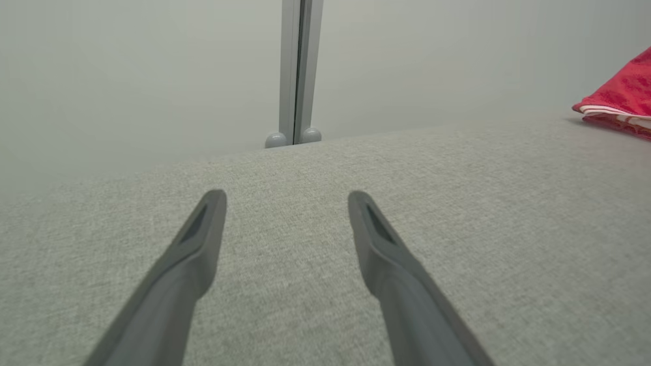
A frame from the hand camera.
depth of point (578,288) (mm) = 158
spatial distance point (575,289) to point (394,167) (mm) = 134
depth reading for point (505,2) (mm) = 621
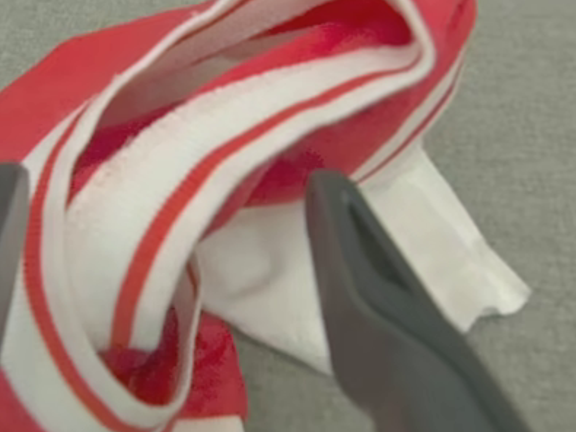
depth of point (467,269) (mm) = 210
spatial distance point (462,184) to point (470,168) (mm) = 7
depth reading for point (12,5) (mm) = 271
